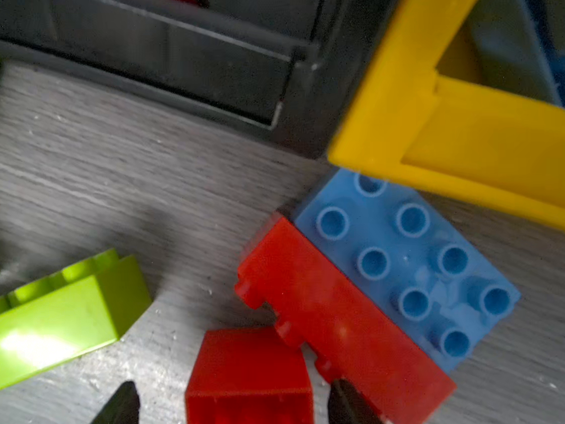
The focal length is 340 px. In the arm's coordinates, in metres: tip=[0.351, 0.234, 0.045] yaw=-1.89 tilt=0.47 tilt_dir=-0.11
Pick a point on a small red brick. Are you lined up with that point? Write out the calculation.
Small red brick: at (250, 416)
Going straight down, the gripper lands at: (234, 396)
Error right in the image ≈ 0.005 m
Error up in the image ≈ 0.001 m
Image right, in the arm's axes = (cos(yaw), sin(yaw)) = (cos(-1.89), sin(-1.89)) = (-0.314, -0.949)
Image up, in the arm's axes = (-sin(yaw), cos(yaw)) = (0.949, -0.314)
Move = error right × image right + error up × image up = 0.005 × (-0.314, -0.949) + 0.001 × (0.949, -0.314) = (-0.001, -0.005) m
Target = tip + move = (0.351, 0.234) + (-0.001, -0.005) = (0.350, 0.229) m
Distance to move = √((-0.001)² + (-0.005)²) = 0.005 m
Lined up (within 0.02 m)? 0.005 < 0.02, so yes
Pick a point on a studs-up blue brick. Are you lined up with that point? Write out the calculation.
Studs-up blue brick: at (407, 260)
Going straight down, the gripper lands at: (234, 396)
Error right in the image ≈ 0.052 m
Error up in the image ≈ 0.035 m
Image right, in the arm's axes = (cos(yaw), sin(yaw)) = (cos(-1.89), sin(-1.89)) = (-0.314, -0.949)
Image up, in the arm's axes = (-sin(yaw), cos(yaw)) = (0.949, -0.314)
Move = error right × image right + error up × image up = 0.052 × (-0.314, -0.949) + 0.035 × (0.949, -0.314) = (0.017, -0.060) m
Target = tip + move = (0.351, 0.234) + (0.017, -0.060) = (0.368, 0.174) m
Distance to move = √(0.017² + (-0.060)²) = 0.062 m
Lined up (within 0.02 m)? 0.062 ≥ 0.02, so no
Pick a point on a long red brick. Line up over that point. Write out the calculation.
Long red brick: at (344, 322)
Going straight down, the gripper lands at: (234, 396)
Error right in the image ≈ 0.030 m
Error up in the image ≈ 0.020 m
Image right, in the arm's axes = (cos(yaw), sin(yaw)) = (cos(-1.89), sin(-1.89)) = (-0.314, -0.949)
Image up, in the arm's axes = (-sin(yaw), cos(yaw)) = (0.949, -0.314)
Move = error right × image right + error up × image up = 0.030 × (-0.314, -0.949) + 0.020 × (0.949, -0.314) = (0.010, -0.035) m
Target = tip + move = (0.351, 0.234) + (0.010, -0.035) = (0.361, 0.199) m
Distance to move = √(0.010² + (-0.035)²) = 0.036 m
Lined up before the move (within 0.02 m)? 0.036 ≥ 0.02, so no
